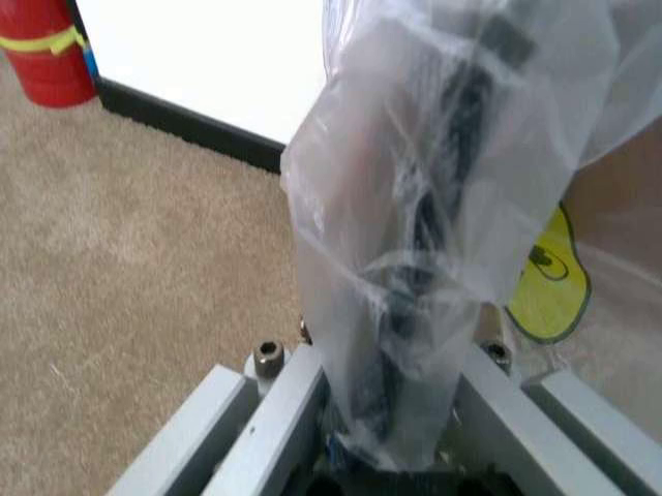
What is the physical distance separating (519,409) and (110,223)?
540mm

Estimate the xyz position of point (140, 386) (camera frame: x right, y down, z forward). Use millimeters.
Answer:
(-217, 116, 381)

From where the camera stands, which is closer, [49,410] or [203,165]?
[49,410]

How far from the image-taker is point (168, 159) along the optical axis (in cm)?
55.1

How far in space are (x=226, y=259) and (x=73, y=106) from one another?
375mm

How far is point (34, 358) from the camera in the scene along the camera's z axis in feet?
1.233

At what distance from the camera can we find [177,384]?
0.389m

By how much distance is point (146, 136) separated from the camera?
0.571m

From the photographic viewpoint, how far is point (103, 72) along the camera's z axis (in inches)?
22.03

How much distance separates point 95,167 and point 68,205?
65mm

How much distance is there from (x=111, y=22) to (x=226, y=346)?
0.411m

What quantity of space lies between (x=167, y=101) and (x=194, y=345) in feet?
1.077

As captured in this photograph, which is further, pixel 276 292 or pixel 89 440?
pixel 276 292

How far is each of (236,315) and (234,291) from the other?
2.7cm

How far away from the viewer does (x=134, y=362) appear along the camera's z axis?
0.392 meters

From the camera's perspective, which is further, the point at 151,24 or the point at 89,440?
the point at 151,24

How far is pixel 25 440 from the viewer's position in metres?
0.342

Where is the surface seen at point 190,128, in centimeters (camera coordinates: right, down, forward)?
(-23.5, -15.6, 56.5)

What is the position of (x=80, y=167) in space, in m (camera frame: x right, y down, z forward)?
(-0.388, -0.098, 0.517)

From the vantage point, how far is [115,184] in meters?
0.511

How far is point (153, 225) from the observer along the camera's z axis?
19.10 inches
